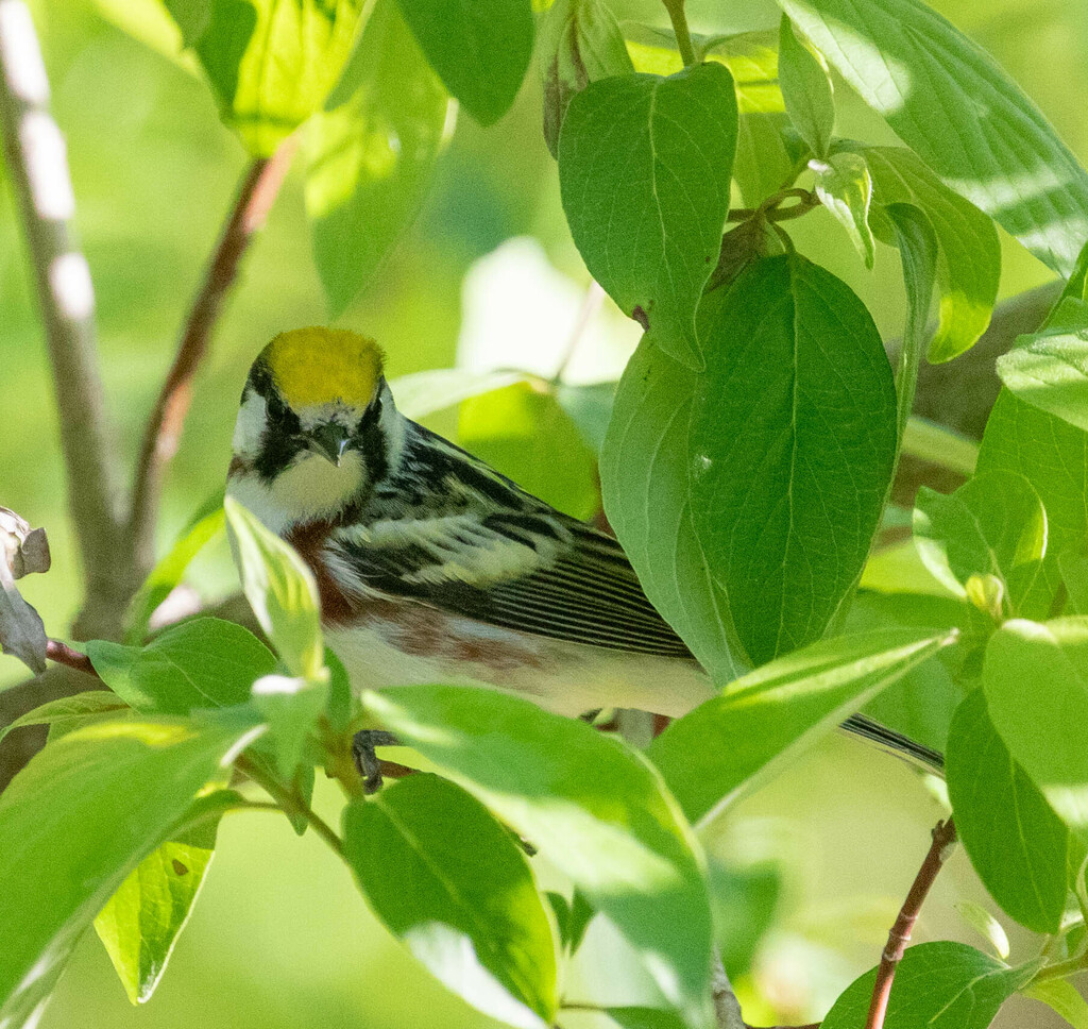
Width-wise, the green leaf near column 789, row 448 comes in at 0.029 m.
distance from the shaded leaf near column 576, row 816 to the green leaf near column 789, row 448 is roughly 0.074 m
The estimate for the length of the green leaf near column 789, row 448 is 0.056 m.
